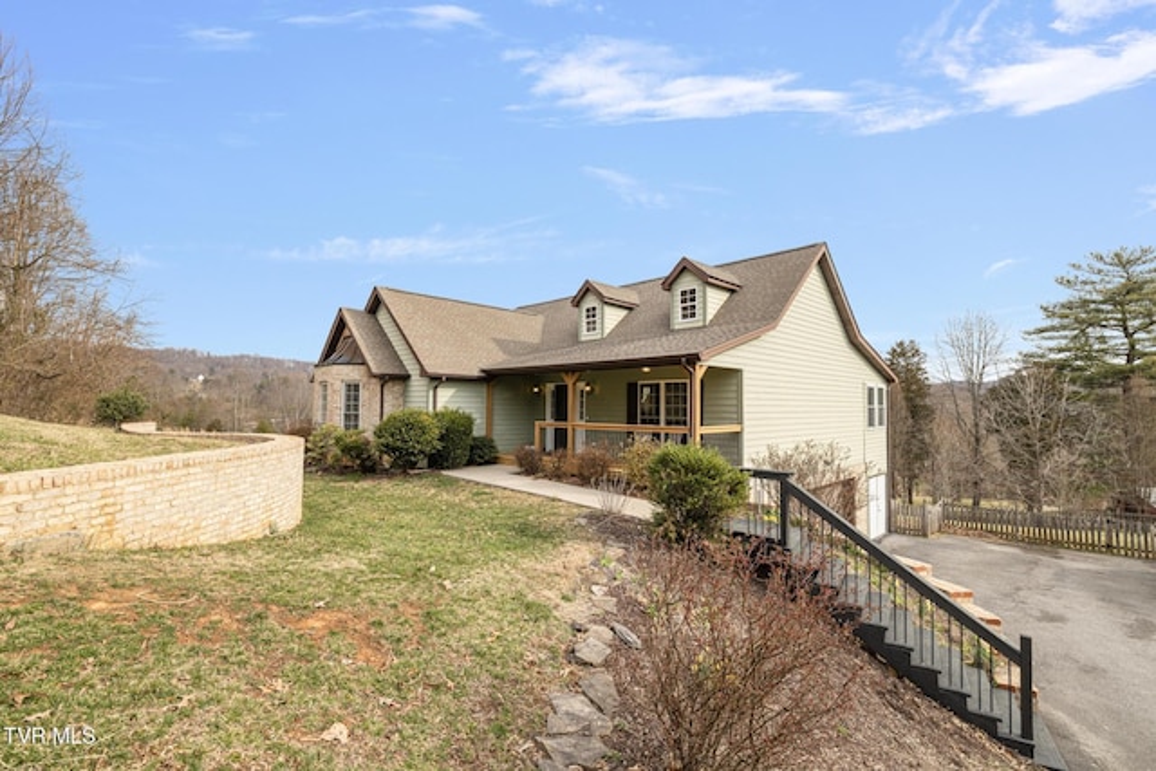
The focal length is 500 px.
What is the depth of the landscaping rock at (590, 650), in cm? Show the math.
Endpoints: (573, 651), (611, 651)
Physical size ≈ 37.2 cm
Size in pixels = 611 - 573 = 38 px
Distance = focal length * physical size / size in pixels = 500 * 37.2 / 38 = 489.5 cm
